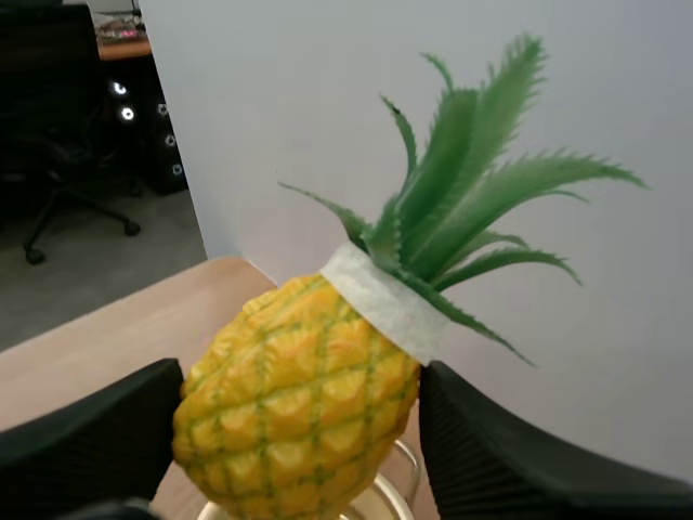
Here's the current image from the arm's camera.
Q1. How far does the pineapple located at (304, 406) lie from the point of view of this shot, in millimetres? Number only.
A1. 89

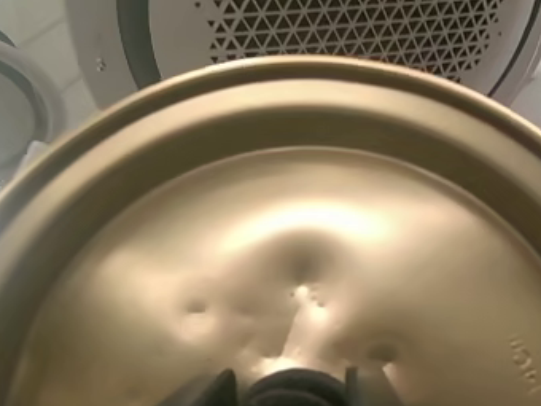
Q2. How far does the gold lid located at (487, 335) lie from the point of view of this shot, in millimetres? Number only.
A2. 142

